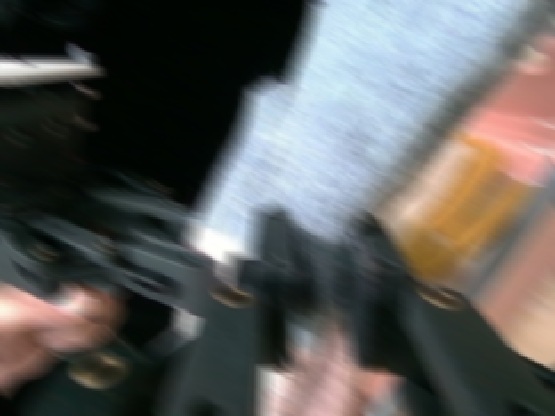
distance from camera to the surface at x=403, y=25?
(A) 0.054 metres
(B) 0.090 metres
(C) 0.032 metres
(B)

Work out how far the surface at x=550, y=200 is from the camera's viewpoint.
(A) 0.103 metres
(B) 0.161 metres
(B)

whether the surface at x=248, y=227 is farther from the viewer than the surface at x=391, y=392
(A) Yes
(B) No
(B)

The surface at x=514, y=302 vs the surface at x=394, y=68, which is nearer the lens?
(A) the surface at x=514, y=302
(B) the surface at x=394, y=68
(B)

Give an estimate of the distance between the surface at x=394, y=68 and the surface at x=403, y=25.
0.012 metres

